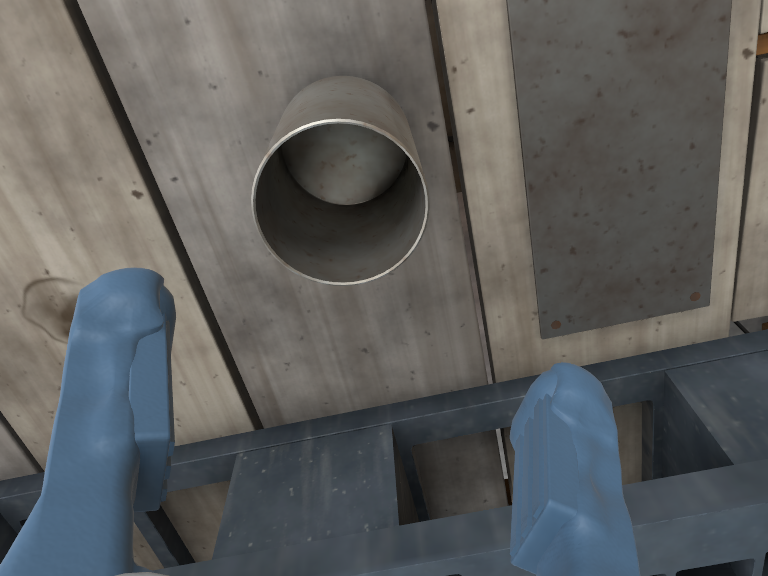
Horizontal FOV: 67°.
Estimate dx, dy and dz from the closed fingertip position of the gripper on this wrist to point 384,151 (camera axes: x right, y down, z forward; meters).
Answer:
(0.006, -0.104, 0.256)

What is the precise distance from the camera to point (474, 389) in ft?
1.574

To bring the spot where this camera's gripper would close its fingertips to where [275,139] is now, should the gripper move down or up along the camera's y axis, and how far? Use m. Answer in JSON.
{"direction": "up", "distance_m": 0.085}

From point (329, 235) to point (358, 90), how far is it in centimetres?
8.5

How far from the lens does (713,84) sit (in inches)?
14.32

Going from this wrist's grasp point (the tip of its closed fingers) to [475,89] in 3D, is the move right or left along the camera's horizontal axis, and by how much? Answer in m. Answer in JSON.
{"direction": "right", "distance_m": 0.063}

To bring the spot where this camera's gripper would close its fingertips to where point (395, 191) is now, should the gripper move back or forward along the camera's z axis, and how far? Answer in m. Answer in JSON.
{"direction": "forward", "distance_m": 0.253}

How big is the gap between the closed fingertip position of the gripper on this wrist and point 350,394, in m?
0.366

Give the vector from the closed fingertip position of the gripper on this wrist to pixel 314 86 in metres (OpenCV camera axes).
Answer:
(-0.035, -0.133, 0.218)

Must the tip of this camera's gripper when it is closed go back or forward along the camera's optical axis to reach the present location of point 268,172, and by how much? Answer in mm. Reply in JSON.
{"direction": "forward", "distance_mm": 198}

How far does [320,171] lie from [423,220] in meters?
0.122

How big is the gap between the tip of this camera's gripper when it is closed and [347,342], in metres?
0.334

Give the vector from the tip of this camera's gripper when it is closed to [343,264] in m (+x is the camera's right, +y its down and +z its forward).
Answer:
(-0.016, -0.028, 0.197)

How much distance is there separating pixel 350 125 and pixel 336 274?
0.113 m

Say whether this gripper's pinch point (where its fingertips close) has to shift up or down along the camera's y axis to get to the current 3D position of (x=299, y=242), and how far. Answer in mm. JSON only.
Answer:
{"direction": "up", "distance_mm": 40}

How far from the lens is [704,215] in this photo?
16.08 inches

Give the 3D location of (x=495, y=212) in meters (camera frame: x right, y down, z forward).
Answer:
(0.078, -0.053, 0.405)

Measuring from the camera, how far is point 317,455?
457 mm

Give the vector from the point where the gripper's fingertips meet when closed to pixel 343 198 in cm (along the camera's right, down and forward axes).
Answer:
(-2.2, -7.5, 27.1)

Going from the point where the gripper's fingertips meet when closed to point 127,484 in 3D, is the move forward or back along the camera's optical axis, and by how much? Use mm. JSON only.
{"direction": "back", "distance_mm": 47}
